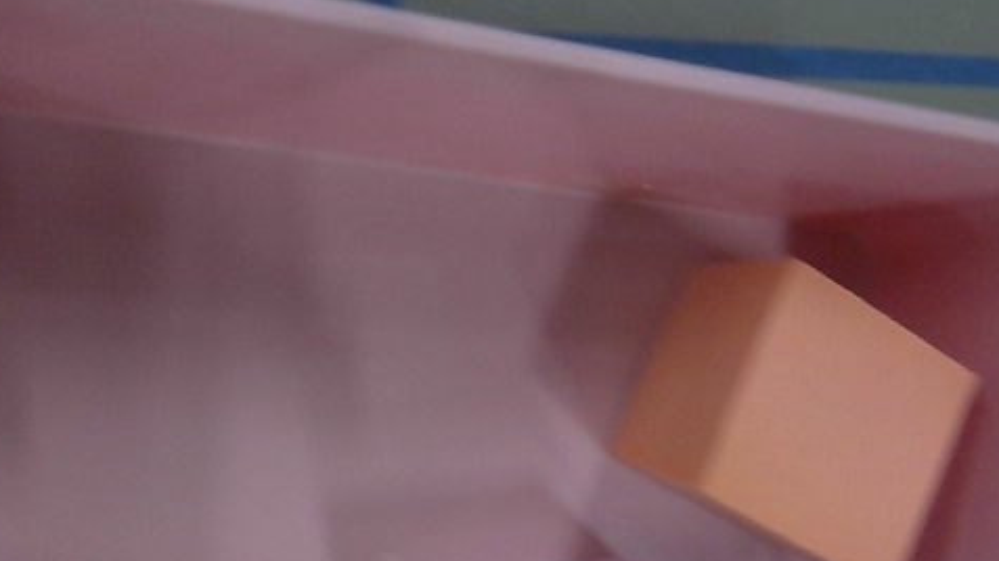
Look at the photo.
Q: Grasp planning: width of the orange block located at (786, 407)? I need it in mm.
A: Something like 83 mm.
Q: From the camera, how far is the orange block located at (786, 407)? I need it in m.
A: Looks like 0.239 m.
